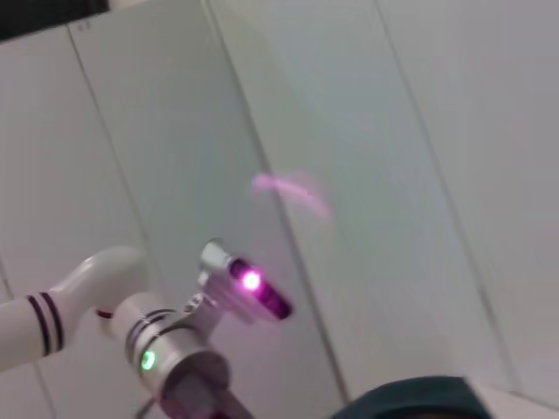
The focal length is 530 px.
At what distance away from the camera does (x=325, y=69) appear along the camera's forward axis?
884mm

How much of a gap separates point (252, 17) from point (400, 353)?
30.96 inches

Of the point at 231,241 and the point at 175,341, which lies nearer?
the point at 175,341

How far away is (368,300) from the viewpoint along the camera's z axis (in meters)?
1.08

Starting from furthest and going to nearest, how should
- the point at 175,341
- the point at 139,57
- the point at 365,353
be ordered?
the point at 139,57
the point at 365,353
the point at 175,341

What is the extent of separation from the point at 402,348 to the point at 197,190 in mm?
736

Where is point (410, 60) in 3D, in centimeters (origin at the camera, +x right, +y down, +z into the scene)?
(15.7, -19.0, 66.8)

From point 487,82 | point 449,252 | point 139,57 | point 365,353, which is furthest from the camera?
point 139,57

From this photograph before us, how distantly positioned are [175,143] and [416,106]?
0.91m

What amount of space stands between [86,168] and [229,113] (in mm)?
415

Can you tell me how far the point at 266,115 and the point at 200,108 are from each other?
0.26 metres

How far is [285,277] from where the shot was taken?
4.965 feet

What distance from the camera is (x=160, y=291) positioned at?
4.800 feet

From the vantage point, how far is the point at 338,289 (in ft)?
4.05

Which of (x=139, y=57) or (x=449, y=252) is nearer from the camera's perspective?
(x=449, y=252)

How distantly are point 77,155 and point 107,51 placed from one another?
0.30m

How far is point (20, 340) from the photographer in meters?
0.46

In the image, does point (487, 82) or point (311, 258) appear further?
point (311, 258)

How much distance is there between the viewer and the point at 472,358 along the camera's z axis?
0.78 meters

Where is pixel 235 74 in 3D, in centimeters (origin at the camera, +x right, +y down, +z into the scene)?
(-13.9, -38.5, 148.5)

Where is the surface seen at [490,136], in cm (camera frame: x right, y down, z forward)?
(22.5, -8.2, 58.5)

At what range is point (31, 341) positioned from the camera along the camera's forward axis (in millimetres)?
460

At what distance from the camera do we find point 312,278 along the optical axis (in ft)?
4.60
